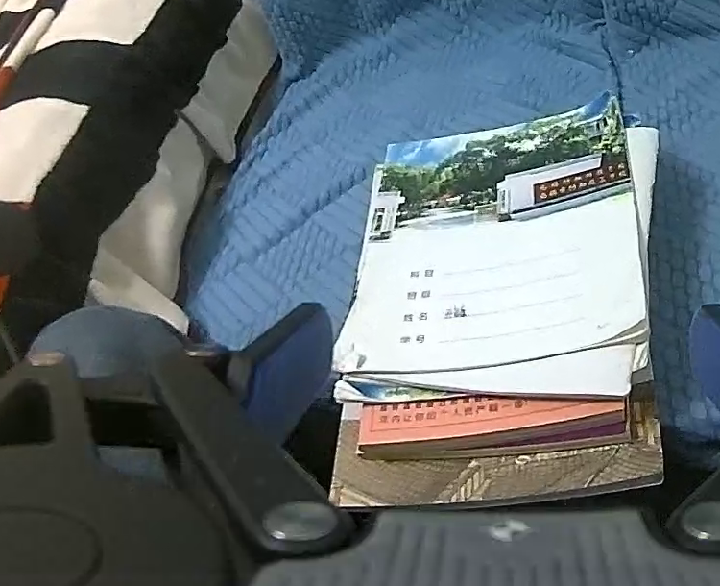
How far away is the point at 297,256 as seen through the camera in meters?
0.562

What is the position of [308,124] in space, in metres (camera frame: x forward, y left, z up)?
(0.668, 0.051, 0.157)

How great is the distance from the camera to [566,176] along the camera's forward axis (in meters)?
0.419

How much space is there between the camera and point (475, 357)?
38.4 cm

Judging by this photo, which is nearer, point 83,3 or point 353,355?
point 353,355

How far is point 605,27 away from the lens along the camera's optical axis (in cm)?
56.8

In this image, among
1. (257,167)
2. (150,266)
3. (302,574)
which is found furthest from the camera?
(257,167)

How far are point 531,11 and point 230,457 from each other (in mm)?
616

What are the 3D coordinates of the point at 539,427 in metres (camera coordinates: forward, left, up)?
(0.355, -0.088, -0.070)

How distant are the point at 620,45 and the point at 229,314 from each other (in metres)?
0.388

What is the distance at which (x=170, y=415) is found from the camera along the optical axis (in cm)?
8.6

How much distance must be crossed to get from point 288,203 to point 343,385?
9.07 inches

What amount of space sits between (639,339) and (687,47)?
0.989 ft

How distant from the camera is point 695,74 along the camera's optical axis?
1.602ft

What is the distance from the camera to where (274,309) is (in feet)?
1.763

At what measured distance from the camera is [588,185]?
0.407 metres

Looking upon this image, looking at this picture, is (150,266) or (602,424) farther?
(150,266)

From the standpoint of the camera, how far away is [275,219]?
597 millimetres

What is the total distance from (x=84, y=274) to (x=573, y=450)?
371 mm

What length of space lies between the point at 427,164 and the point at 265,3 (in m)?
0.310

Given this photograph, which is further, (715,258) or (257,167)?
(257,167)

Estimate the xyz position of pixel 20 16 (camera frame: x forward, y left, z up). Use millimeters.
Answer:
(739, 417, 295)

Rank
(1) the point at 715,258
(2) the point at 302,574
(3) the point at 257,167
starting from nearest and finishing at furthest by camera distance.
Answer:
(2) the point at 302,574 → (1) the point at 715,258 → (3) the point at 257,167
